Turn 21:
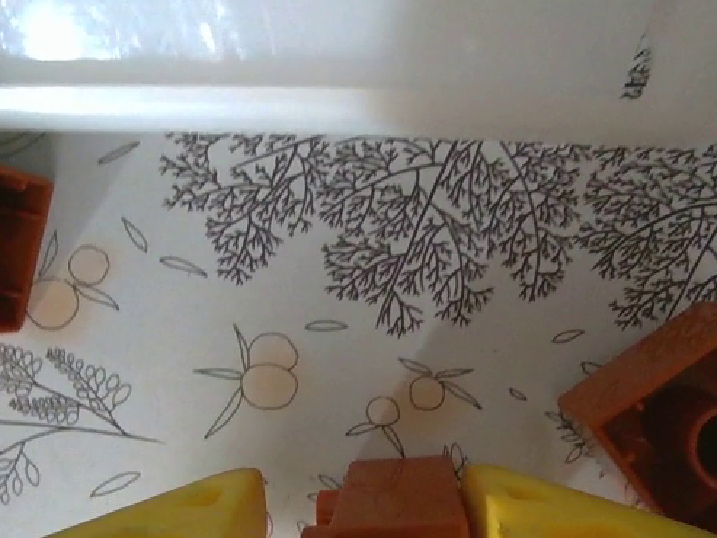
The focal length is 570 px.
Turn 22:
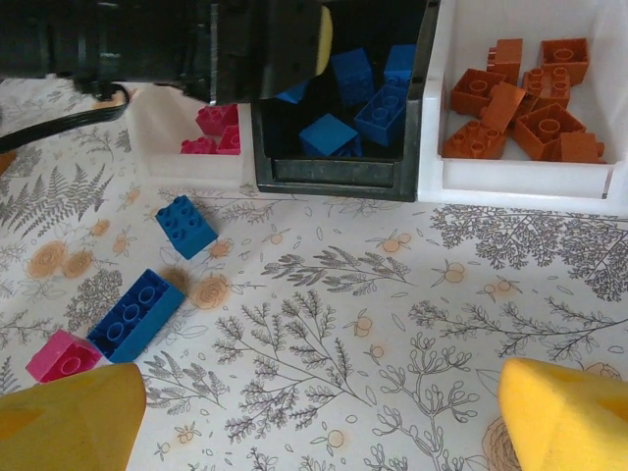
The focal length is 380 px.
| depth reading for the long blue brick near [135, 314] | 0.278 m |
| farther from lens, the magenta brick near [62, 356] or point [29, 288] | Point [29, 288] |
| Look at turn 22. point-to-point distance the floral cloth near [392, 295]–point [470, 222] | 0.077 m |
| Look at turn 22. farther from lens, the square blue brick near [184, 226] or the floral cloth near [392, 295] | The square blue brick |
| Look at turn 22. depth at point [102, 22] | 0.153 m |
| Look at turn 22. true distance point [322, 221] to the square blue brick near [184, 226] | 0.111 m |
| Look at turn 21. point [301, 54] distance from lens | 0.075 m |
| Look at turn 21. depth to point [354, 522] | 0.081 m |
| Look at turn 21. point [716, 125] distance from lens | 0.076 m |
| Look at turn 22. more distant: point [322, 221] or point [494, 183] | Point [322, 221] |
